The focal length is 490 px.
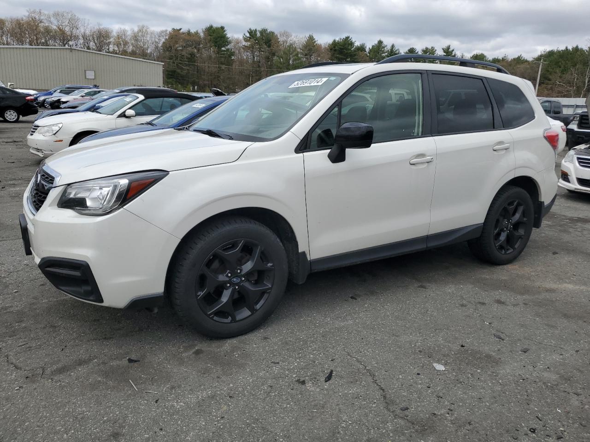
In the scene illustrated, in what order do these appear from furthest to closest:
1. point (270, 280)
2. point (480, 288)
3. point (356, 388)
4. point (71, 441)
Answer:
point (480, 288) → point (270, 280) → point (356, 388) → point (71, 441)

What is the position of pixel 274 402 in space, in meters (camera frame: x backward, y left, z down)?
(-2.61, 0.11, 0.97)

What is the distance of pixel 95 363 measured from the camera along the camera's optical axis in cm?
293

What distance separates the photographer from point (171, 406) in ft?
8.37

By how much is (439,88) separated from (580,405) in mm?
2586

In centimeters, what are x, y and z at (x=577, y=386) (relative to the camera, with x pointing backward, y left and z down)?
(-280, -162, 95)

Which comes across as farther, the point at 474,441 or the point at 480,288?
the point at 480,288

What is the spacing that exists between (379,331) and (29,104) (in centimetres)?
2233

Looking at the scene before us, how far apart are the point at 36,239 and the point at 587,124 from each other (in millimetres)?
14398

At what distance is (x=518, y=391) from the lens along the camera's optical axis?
275cm

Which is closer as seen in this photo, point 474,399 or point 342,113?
point 474,399

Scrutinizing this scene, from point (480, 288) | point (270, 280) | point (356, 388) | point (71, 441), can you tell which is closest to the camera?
point (71, 441)

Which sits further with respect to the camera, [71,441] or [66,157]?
[66,157]

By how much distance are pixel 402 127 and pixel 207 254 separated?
6.16 ft

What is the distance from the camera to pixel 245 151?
10.3ft

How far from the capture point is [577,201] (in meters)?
8.50

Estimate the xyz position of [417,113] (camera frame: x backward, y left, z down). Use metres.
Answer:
(-3.94, -0.99, -0.87)

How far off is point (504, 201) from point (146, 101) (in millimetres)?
7987

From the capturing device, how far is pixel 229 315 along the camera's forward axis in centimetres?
319

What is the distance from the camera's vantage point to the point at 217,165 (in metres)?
3.03

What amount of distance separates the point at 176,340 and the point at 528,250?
13.2 ft

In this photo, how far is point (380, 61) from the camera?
379 centimetres

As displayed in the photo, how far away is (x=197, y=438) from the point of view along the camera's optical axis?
2326mm
